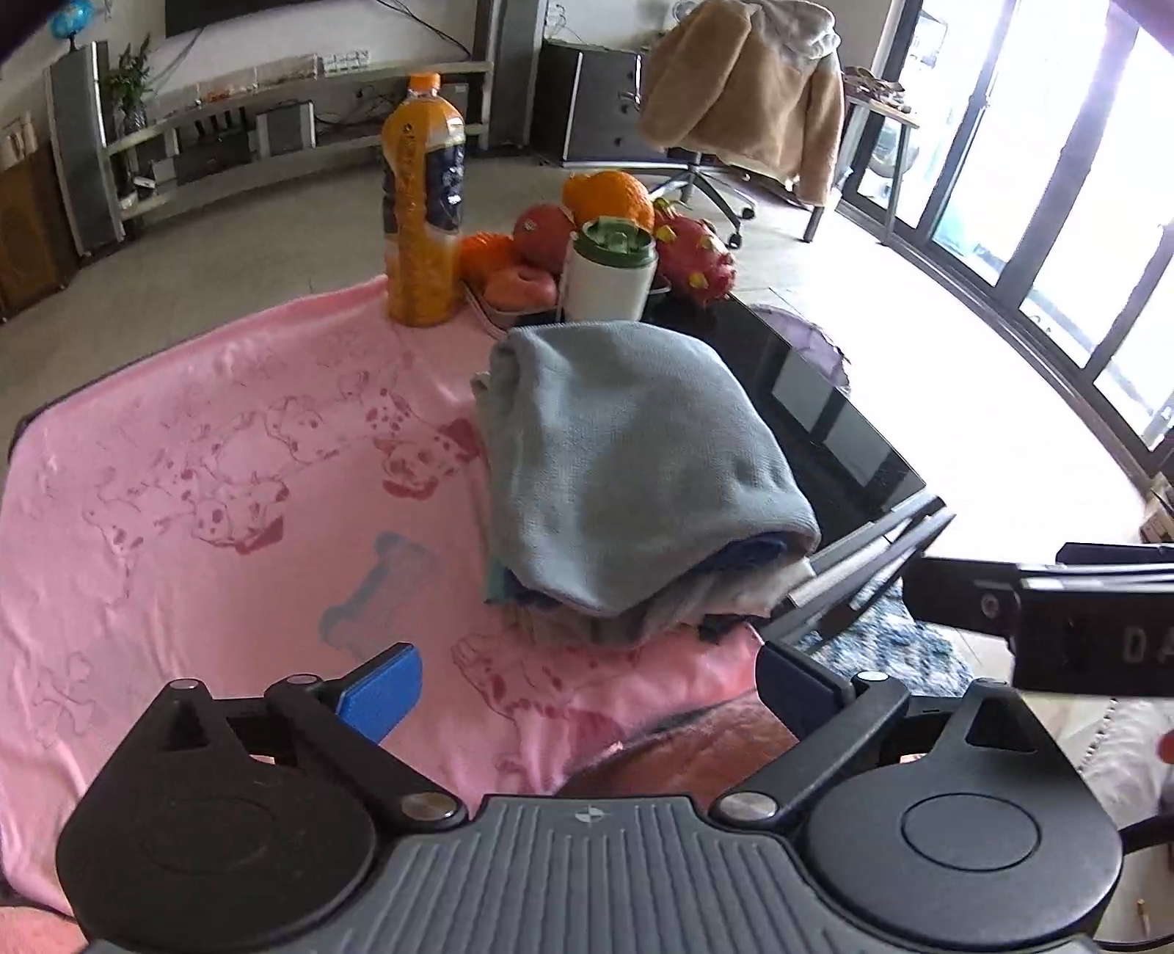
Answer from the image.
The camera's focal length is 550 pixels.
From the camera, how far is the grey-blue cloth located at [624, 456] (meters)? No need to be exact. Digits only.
0.35
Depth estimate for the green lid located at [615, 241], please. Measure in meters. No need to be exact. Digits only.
0.48
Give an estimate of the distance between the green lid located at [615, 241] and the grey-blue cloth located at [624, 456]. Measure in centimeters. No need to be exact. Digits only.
26
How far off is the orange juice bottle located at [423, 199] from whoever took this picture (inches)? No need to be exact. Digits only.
18
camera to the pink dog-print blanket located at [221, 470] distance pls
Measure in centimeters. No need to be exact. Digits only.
43
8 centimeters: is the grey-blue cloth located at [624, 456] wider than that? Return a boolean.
True
